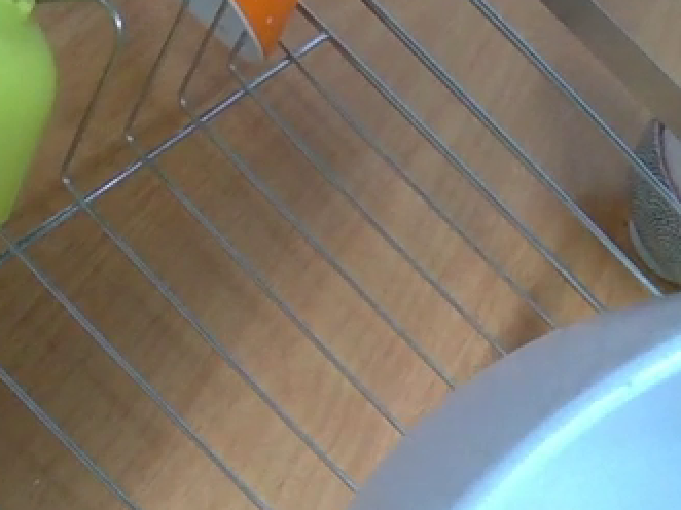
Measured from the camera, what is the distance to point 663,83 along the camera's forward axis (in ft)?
1.036

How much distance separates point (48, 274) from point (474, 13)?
0.941 feet

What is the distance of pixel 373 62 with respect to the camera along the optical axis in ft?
1.335

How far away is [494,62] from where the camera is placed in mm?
449

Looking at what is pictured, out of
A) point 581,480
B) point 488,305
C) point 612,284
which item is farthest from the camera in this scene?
point 612,284

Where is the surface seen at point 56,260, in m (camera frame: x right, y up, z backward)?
(-0.103, -0.002, -0.287)

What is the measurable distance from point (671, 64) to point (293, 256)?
321mm

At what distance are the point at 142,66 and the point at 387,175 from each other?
0.118m

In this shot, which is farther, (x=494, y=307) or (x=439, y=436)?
(x=494, y=307)

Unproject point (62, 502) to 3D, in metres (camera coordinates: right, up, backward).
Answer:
(-0.090, -0.080, -0.249)

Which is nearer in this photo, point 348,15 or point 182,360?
point 182,360

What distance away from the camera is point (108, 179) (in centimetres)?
28.2

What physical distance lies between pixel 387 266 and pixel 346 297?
0.028m

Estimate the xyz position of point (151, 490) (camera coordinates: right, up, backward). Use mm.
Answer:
(-64, -80, -263)

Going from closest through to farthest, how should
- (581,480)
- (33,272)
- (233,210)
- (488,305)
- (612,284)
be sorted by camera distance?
(581,480), (33,272), (233,210), (488,305), (612,284)

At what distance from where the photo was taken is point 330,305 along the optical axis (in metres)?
0.329

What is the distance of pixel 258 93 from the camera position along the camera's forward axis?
365 mm

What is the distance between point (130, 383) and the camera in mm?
278

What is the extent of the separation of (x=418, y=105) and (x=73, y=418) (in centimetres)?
23.1

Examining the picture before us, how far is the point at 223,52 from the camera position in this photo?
14.47 inches

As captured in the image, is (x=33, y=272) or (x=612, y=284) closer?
(x=33, y=272)

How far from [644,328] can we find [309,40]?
341mm

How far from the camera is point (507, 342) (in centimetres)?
36.1
